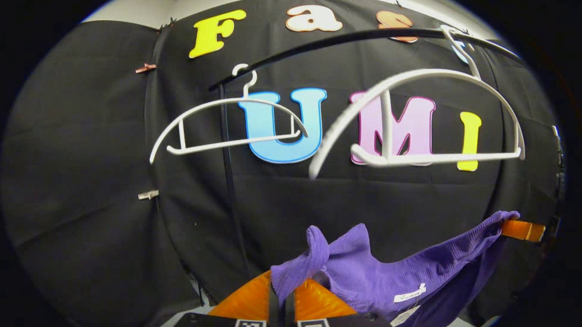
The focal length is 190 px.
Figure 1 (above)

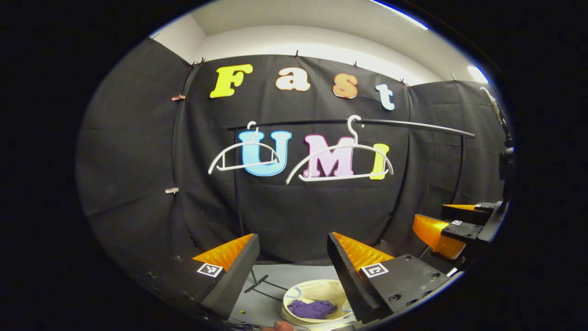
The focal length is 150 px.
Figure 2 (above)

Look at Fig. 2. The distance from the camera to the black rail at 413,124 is 27.5 centimetres.
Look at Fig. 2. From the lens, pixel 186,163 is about 81.7 centimetres away.
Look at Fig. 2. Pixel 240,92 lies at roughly 81.8 centimetres from the camera.
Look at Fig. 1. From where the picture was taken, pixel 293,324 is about 5.8 centimetres away.
